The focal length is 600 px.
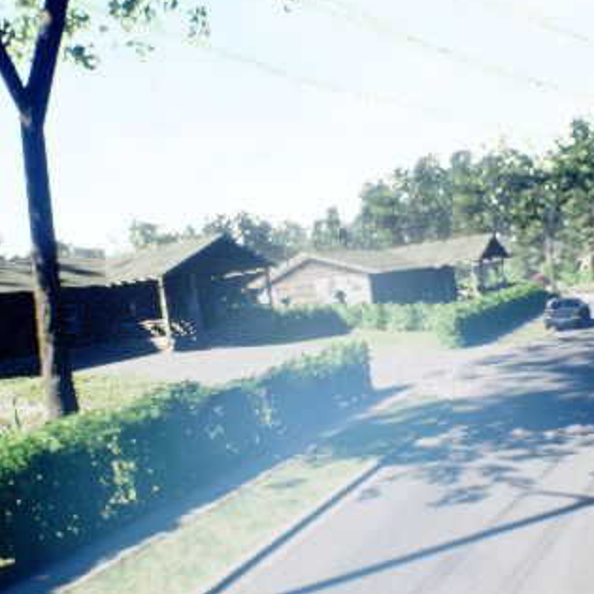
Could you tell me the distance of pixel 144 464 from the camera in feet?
39.6

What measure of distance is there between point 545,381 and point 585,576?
1267 cm

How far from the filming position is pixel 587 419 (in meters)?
14.1

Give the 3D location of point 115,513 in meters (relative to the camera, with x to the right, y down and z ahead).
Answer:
(-3.32, 4.05, 11.14)

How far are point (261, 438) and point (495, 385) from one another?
28.8 ft

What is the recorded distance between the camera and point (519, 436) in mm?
13476

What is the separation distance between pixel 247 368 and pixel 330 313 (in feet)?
55.3

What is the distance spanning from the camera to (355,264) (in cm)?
4502

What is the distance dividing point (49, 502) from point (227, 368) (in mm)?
17885

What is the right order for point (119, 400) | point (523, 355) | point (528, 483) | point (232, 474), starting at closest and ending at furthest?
point (528, 483)
point (232, 474)
point (119, 400)
point (523, 355)

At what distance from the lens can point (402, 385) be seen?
21790 mm

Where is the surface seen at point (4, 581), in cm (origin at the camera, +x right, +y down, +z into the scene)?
(-462, 457, 961)

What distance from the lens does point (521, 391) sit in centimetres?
1810

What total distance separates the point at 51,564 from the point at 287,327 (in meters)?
35.5

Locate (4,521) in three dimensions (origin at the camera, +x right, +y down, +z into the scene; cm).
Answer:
(-457, 357, 957)

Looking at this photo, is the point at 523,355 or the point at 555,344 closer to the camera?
the point at 523,355

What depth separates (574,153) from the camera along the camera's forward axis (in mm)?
55542

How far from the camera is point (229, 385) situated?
15676 mm

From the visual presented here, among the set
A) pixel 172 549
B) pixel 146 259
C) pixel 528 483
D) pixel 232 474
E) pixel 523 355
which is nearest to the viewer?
pixel 172 549

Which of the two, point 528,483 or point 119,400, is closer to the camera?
point 528,483

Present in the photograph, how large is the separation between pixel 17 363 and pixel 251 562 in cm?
2668

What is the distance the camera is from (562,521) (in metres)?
8.77
